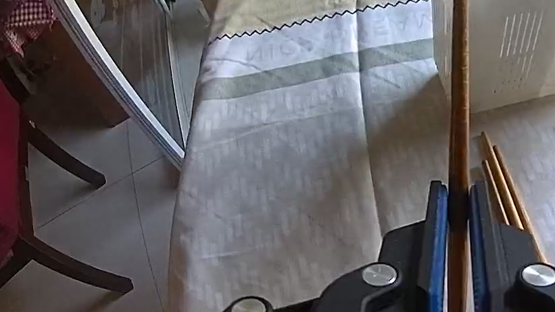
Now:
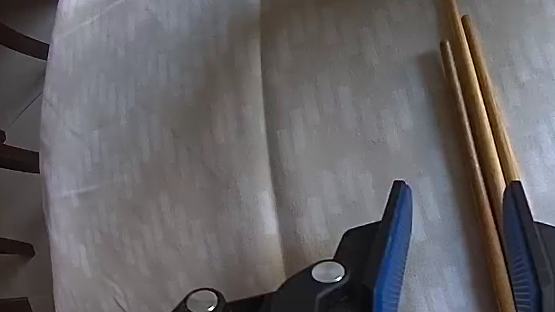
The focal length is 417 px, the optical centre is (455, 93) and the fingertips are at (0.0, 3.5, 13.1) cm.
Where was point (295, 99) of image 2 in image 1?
[396, 196]
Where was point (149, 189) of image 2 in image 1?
[288, 252]
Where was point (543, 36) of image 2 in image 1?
[541, 155]
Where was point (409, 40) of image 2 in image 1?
[463, 161]
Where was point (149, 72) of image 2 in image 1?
[286, 179]
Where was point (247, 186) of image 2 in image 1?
[367, 247]
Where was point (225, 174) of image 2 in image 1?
[351, 241]
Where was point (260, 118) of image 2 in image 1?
[373, 207]
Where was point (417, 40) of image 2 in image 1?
[468, 161]
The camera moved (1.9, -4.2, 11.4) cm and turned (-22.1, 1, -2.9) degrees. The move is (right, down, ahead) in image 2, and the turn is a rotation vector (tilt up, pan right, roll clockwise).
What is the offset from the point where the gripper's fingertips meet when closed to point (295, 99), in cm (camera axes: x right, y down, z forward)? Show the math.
In image 1: (396, 196)
Lens distortion: small
Corrected for the turn = (396, 196) rotated by (22.1, -1, 2.9) degrees = (389, 30)
Parallax in x = 389 − 295 = 94 px
Pixels from centre = 389 − 455 = -66 px
Depth = (focal length × move right − pixels from centre × move ahead) / parallax = (417 × 1.9 − (-66) × 11.4) / 94 = (792.3 − (-752.4)) / 94 = 1544.7 / 94 = 16.4 cm
Right of the camera ≈ -6.6 cm
Down from the camera ≈ 0.2 cm
Offset = (right, down, depth) − fingertips = (-6.6, 0.2, 16.4) − (0.0, 3.5, 13.1) = (-6.6, -3.3, 3.3) cm
If I closed now, would that point be between the fingertips? no
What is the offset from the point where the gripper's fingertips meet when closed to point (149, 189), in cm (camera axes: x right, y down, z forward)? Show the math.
In image 1: (288, 252)
Lens distortion: too large to triangulate
Depth by eye ≈ 14.2 cm
Right of the camera ≈ -13.4 cm
Down from the camera ≈ 4.2 cm
Offset = (right, down, depth) − fingertips = (-13.4, 4.2, 14.2) − (0.0, 3.5, 13.1) = (-13.4, 0.7, 1.1) cm
If I closed now, would that point be between the fingertips? no
